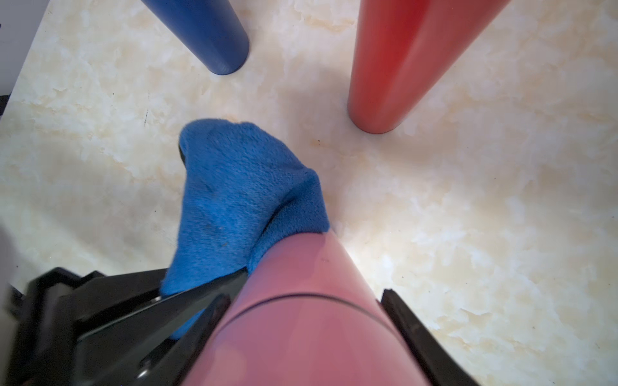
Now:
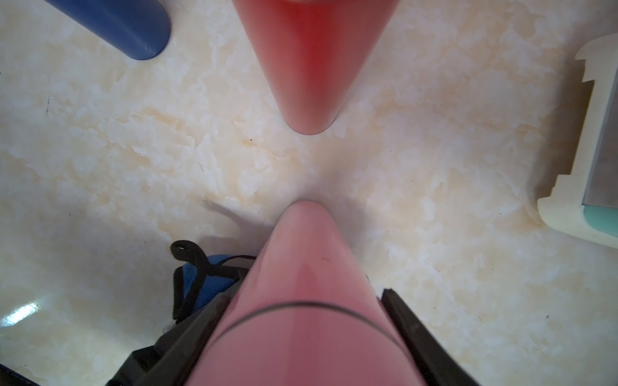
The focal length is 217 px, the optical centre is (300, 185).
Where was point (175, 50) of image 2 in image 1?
[252, 65]
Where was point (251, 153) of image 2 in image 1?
[319, 154]
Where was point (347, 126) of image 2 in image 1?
[417, 124]
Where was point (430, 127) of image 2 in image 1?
[512, 121]
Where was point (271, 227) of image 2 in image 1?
[340, 225]
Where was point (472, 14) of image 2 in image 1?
[554, 5]
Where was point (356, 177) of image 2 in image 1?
[429, 175]
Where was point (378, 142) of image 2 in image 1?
[452, 140]
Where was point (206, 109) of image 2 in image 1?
[278, 114]
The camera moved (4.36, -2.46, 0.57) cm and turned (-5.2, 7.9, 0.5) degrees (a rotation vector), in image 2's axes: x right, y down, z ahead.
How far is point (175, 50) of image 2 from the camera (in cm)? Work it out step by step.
Same point in image 1: (252, 65)
Lens distortion: small, but non-square pixels can throw off triangulation
Estimated depth ≈ 25.9 cm
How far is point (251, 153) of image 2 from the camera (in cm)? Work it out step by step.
Same point in image 1: (319, 154)
Lens distortion: small
With the camera's turn undone = (319, 154) rotated by (5.2, -7.9, -0.5) degrees = (289, 134)
Shift in x = 289 − 251 = 38 px
Pixels from centre = 289 − 300 = -11 px
Depth = (focal length × move right − pixels from centre × move ahead) / shift = (217 × 4.36 − (-11) × 0.57) / 38 = (946.12 − (-6.27)) / 38 = 952.39 / 38 = 25.1 cm
